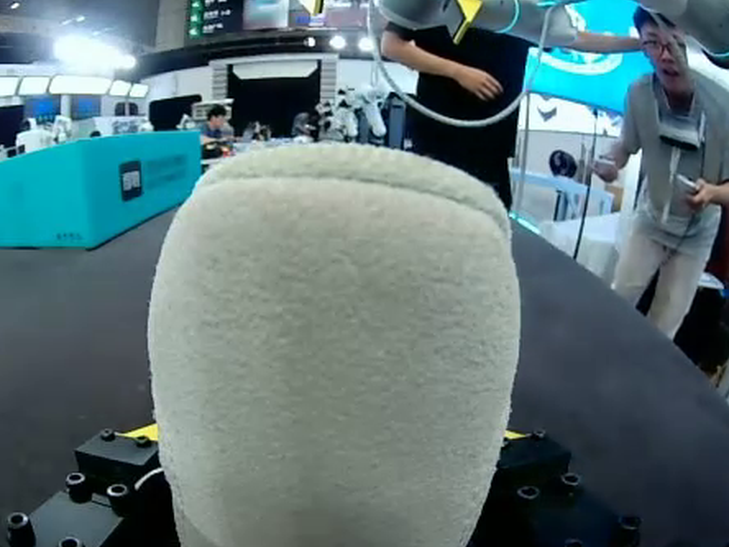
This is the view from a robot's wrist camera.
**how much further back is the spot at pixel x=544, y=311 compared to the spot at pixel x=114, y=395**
14.3 centimeters

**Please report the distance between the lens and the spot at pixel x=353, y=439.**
4.4 centimeters

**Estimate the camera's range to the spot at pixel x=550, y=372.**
20.1 centimeters

